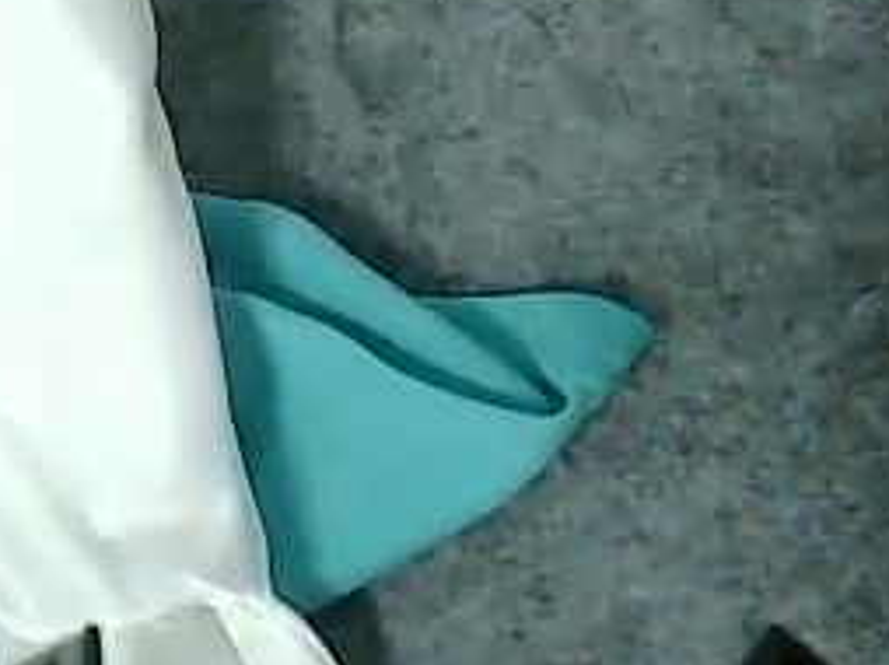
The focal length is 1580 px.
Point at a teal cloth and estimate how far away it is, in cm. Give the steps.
Location: (397, 414)
Edges: (330, 601), (415, 297)
Apparent span = √((415 − 330)² + (601 − 297)²) = 316 px
Physical span ≈ 5.7 cm
Depth = focal length × physical span / apparent span = 1580 × 5.7 / 316 = 28.5 cm
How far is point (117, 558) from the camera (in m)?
0.267
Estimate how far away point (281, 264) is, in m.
0.290
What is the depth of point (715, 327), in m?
0.282
